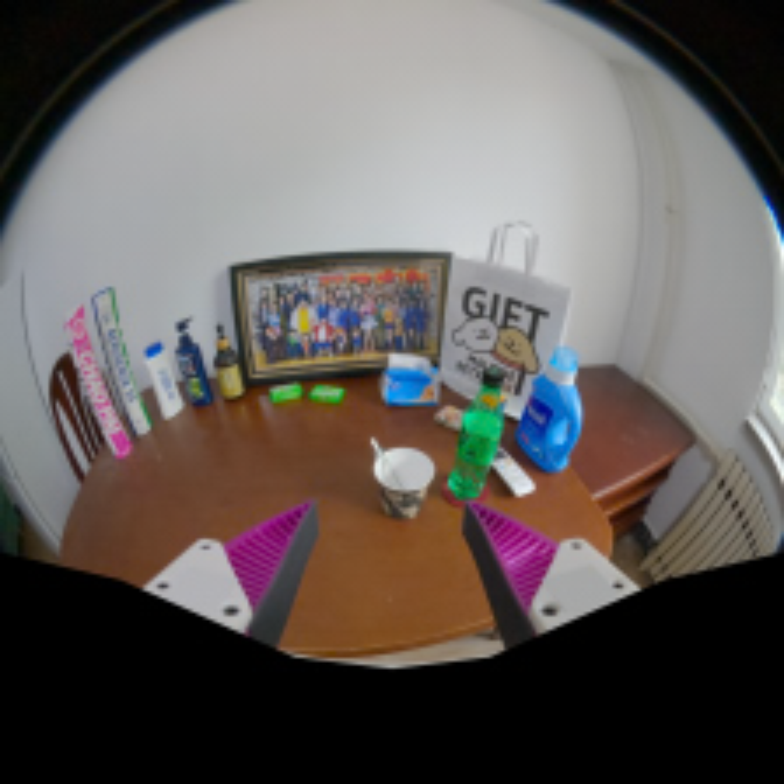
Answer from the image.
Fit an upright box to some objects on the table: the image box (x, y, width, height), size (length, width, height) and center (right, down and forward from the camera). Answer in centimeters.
- paper cup: [374, 448, 60, 70], [9.3, 9.1, 9.1], [1.9, 15.8, 48.8] cm

